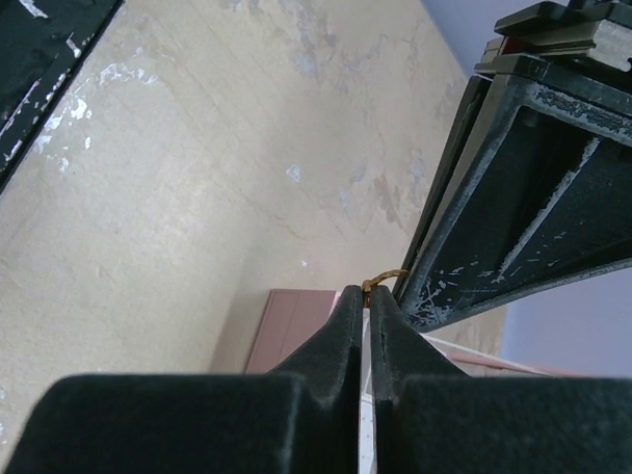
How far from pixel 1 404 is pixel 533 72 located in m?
0.308

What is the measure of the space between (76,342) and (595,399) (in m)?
0.316

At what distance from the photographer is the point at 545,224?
0.118 metres

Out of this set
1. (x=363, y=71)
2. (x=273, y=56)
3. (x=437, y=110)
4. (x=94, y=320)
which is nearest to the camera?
(x=94, y=320)

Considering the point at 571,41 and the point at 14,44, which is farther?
the point at 14,44

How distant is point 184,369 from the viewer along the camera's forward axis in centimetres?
34.2

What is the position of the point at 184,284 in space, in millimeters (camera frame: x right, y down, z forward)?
(-95, 35, 345)

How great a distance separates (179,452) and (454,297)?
11.5 centimetres

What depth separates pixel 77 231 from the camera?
299mm

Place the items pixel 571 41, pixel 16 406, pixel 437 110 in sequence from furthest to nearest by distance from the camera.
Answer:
1. pixel 437 110
2. pixel 16 406
3. pixel 571 41

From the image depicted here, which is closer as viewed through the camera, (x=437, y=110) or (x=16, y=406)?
(x=16, y=406)

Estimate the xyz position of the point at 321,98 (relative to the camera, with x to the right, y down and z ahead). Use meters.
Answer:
(0.007, -0.139, 0.457)

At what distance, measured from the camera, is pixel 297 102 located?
43.4cm

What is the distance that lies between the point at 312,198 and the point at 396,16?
0.285 metres

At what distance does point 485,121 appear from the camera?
0.107 m

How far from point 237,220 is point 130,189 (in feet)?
0.284

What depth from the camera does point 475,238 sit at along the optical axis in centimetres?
12.5

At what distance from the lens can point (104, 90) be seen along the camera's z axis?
31.4 cm

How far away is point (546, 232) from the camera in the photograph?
0.392 ft

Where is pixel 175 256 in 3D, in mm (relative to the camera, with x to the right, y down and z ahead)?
(-101, 14, 342)

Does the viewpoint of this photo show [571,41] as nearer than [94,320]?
Yes

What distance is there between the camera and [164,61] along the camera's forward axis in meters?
0.345

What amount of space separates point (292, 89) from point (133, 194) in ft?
0.602
